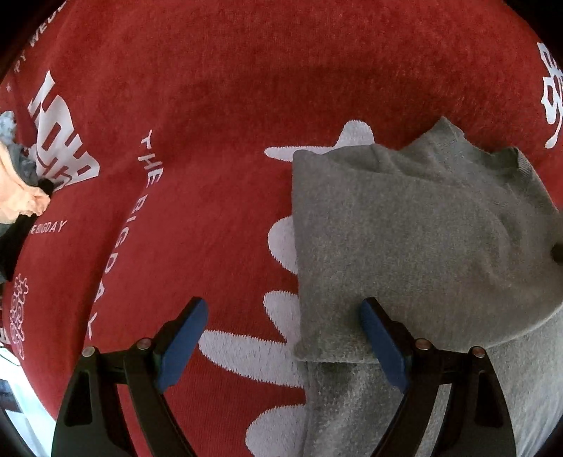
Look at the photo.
If you measured straight from pixel (311, 276) to pixel (115, 268) with a ruler, what would you get, in inches? Answer: Around 7.5 inches.
Looking at this photo, what's the depth of the grey garment near (404, 229), in inches? Don't guess: give 'not visible' if it isn't shown. Answer: Around 5.1 inches.
Where in the image can you see a red cloth? Don't guess: give 'not visible' if it isn't shown. Answer: (211, 106)
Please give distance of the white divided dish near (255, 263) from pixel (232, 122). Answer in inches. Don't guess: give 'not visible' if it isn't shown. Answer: not visible
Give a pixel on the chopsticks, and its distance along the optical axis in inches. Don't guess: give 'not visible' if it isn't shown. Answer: not visible
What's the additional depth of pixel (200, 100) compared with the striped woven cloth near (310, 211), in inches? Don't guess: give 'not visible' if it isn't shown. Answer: not visible
